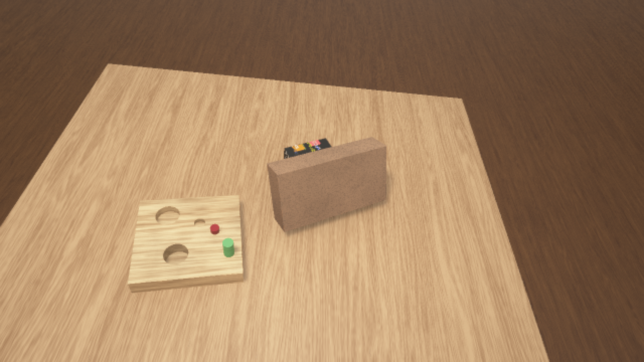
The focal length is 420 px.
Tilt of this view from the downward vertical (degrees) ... 43
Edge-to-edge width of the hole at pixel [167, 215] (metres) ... 0.031
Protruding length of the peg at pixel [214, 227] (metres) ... 0.008
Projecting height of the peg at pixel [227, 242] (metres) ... 0.024
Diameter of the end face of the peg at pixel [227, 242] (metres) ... 0.014
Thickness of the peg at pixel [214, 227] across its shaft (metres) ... 0.012
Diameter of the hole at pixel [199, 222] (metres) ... 0.014
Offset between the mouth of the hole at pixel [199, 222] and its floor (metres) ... 0.006
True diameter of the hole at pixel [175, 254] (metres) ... 0.031
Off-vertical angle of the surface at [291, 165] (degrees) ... 69
